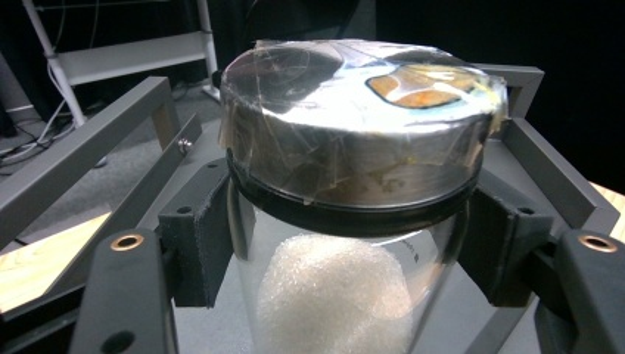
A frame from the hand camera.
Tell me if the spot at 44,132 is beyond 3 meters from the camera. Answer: no
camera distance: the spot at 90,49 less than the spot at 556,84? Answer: no
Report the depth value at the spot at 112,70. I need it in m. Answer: approx. 1.81 meters
